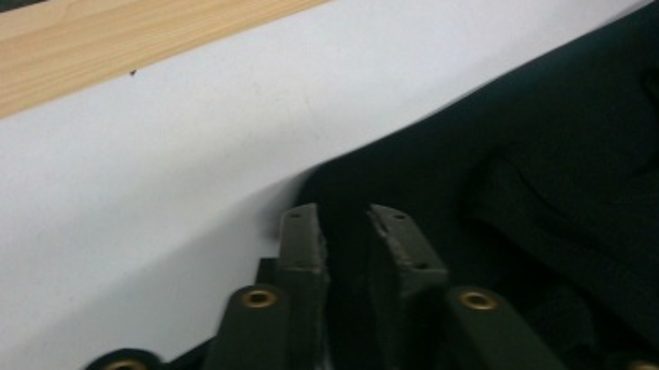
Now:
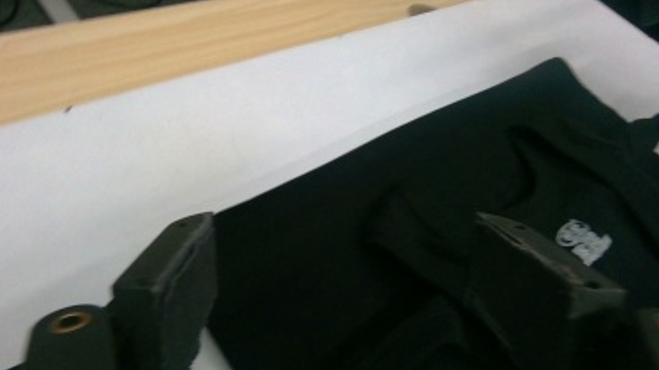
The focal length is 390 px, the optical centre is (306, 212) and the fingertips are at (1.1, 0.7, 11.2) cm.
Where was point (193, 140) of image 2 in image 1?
[265, 99]
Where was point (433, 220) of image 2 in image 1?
[548, 189]
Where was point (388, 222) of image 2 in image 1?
[493, 193]
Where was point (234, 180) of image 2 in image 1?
[311, 143]
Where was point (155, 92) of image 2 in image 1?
[222, 48]
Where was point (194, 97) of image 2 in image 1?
[264, 51]
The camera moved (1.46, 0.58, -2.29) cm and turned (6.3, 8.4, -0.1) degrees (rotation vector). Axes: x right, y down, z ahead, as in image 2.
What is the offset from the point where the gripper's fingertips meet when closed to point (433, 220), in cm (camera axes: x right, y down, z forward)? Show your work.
In image 1: (548, 189)
Lens distortion: small
Corrected for the turn = (548, 189) rotated by (-6.3, -8.4, 0.1) degrees = (475, 232)
Parallax in x = 475 - 433 = 42 px
Pixels from centre = 475 - 306 = 169 px
Depth = (focal length * move right - pixels from centre * move ahead) / parallax = (390 * 1.46 - 169 * (-2.29)) / 42 = (569.4 - (-387.01)) / 42 = 956.41 / 42 = 22.8 cm
Right of the camera = (x - centre x) * depth / focal length = (433 - 306) * 22.8 / 390 = 7.4 cm
Down from the camera = (y - centre y) * depth / focal length = (220 - 212) * 22.8 / 390 = 0.5 cm
Offset = (right, down, depth) - fingertips = (7.4, 0.5, 22.8) - (1.1, 0.7, 11.2) = (6.3, -0.2, 11.6) cm
Between the fingers? no
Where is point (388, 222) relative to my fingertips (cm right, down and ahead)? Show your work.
In image 1: (493, 193)
Lens distortion: small
Corrected for the turn = (493, 193) rotated by (-6.3, -8.4, 0.1) degrees = (427, 236)
Parallax in x = 427 - 388 = 39 px
Pixels from centre = 427 - 306 = 121 px
Depth = (focal length * move right - pixels from centre * move ahead) / parallax = (390 * 1.46 - 121 * (-2.29)) / 39 = (569.4 - (-277.09)) / 39 = 846.49 / 39 = 21.7 cm
Right of the camera = (x - centre x) * depth / focal length = (388 - 306) * 21.7 / 390 = 4.6 cm
Down from the camera = (y - centre y) * depth / focal length = (222 - 212) * 21.7 / 390 = 0.6 cm
Offset = (right, down, depth) - fingertips = (4.6, 0.6, 21.7) - (1.1, 0.7, 11.2) = (3.5, -0.1, 10.5) cm
Between the fingers? no
